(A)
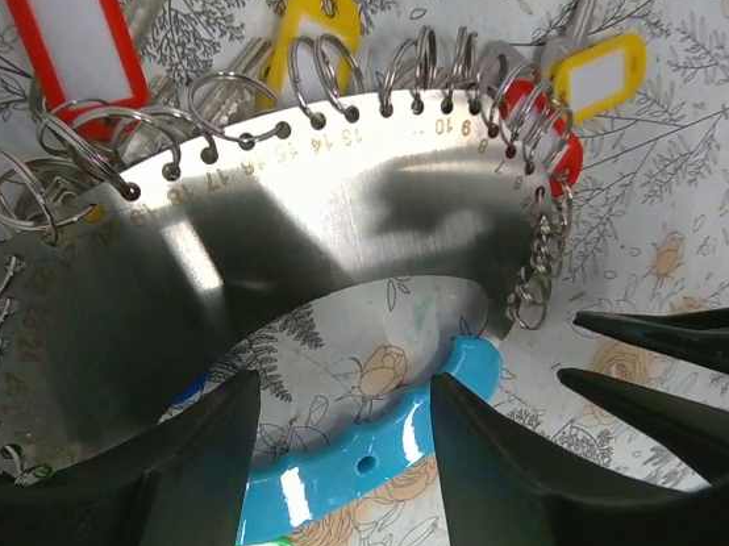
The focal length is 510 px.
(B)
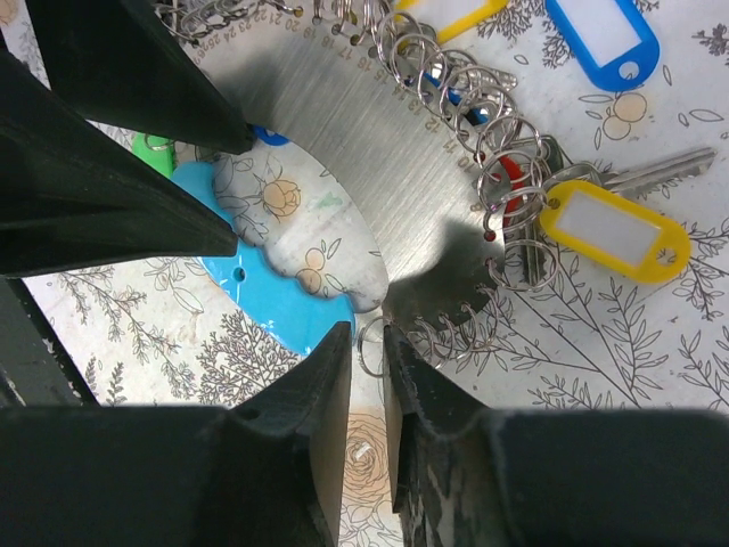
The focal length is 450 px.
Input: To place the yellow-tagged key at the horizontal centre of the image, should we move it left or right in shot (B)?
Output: left
